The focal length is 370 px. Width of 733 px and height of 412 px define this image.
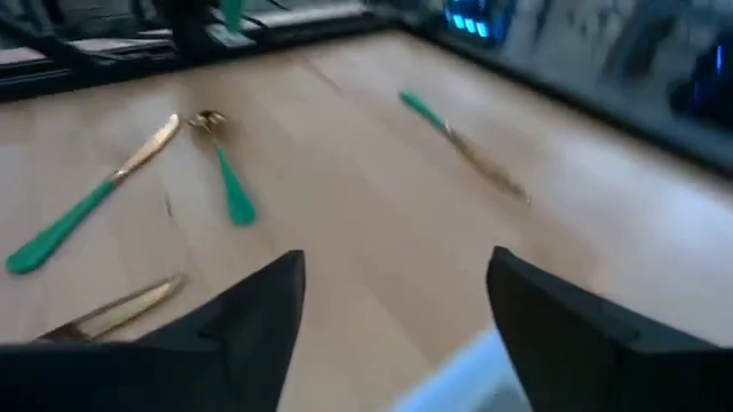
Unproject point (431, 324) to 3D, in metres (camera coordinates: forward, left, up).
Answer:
(0.249, -0.043, -0.079)

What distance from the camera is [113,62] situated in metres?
0.48

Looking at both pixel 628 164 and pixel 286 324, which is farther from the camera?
pixel 628 164

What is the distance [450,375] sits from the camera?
0.574ft

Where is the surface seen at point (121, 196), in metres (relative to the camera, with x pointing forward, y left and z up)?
(0.329, 0.217, 0.009)

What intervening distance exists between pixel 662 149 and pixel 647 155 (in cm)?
2.3

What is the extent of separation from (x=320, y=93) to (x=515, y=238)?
12.42 inches

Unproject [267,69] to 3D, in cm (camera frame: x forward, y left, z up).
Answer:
(54.3, 14.5, 20.0)

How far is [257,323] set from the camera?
0.07m

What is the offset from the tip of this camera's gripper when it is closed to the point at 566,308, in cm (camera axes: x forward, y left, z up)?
(-3.7, -2.8, -0.1)

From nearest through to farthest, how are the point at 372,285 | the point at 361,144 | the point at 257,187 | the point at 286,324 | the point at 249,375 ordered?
1. the point at 249,375
2. the point at 286,324
3. the point at 372,285
4. the point at 257,187
5. the point at 361,144

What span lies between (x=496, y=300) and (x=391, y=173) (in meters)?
0.28

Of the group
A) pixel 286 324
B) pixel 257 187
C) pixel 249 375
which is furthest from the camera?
pixel 257 187

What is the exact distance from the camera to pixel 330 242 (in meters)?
0.30

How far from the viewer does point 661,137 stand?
16.56 inches

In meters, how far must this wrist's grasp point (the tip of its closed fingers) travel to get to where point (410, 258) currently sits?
0.18

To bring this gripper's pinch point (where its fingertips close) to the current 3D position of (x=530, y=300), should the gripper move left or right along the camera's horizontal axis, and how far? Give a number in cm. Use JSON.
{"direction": "right", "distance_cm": 2.7}

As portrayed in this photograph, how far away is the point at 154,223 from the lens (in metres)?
0.31

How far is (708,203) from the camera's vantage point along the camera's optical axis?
1.173 feet

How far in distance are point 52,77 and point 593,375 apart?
1.996 feet

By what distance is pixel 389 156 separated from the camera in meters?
0.39

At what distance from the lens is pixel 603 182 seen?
14.79 inches

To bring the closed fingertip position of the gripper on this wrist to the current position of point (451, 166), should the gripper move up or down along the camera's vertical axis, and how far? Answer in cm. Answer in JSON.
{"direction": "up", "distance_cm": 5.9}

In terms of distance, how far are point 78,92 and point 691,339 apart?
608 mm

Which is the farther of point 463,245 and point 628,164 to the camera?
point 628,164

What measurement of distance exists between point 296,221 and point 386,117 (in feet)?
0.67
